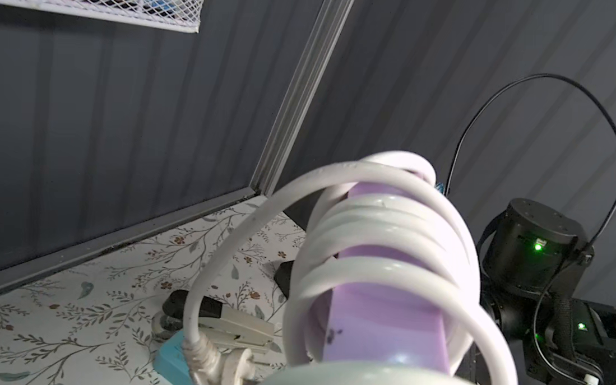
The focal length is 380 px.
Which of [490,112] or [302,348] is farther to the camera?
[490,112]

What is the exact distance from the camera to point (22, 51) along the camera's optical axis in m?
0.413

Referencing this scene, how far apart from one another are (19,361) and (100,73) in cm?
29.5

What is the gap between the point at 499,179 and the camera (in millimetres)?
608

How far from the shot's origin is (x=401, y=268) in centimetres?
9.3

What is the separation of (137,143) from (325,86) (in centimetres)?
34.8

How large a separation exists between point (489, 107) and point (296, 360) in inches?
23.58

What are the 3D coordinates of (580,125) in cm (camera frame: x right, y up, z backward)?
(41.9, 9.8, -52.7)

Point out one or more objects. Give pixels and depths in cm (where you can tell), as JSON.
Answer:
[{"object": "white cord", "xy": [383, 383]}, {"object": "plug", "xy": [226, 371]}, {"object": "strip", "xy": [366, 324], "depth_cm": 9.0}]

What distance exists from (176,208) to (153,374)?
1.029 ft

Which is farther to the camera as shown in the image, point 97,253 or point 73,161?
point 97,253

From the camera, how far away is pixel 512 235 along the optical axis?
0.874 ft

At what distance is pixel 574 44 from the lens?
1.696 feet

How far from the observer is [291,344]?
0.112 m

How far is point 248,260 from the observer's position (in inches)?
26.67

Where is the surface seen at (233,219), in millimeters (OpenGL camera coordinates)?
(-132, -52, -746)

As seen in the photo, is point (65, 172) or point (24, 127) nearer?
point (24, 127)

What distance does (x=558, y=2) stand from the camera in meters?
0.521
